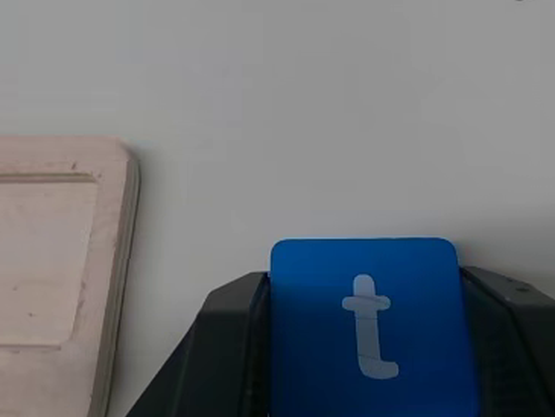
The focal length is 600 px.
camera range to the wooden tray at (5, 370) = 0.11 m
distance from the wooden tray at (5, 370) to point (417, 366) = 0.08 m
lens-to-point (417, 366) distance = 0.09 m
spatial distance point (123, 133) to point (3, 344) = 0.05 m
point (151, 192) depth beyond point (310, 242) = 0.02 m
point (3, 344) camera distance = 0.12 m
est. distance point (310, 242) to point (69, 283) = 0.05 m
